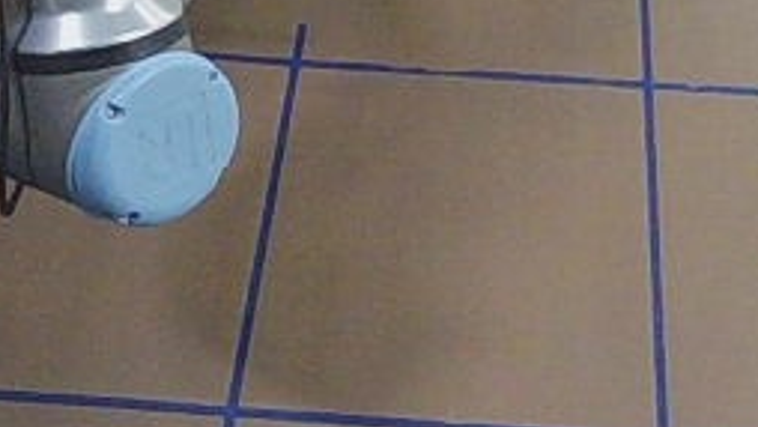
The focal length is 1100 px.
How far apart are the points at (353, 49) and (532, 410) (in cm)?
46.0
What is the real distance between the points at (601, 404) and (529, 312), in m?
0.111
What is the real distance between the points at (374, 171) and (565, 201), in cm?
20.3
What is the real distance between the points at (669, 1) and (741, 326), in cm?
41.3
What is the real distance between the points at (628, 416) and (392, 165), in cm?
35.0
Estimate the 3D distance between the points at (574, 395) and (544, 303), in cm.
9.7
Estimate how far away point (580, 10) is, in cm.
129.7
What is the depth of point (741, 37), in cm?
127.6
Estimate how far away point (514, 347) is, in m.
1.057
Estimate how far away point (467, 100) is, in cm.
122.2
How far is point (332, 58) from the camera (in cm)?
125.6
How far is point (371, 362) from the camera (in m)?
1.051
